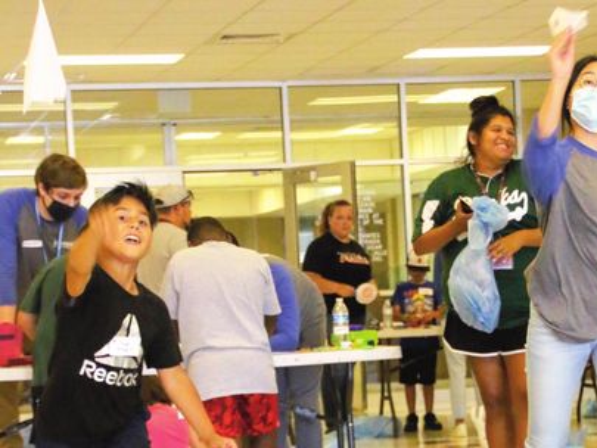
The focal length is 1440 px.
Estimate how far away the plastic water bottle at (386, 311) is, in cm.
1233.6
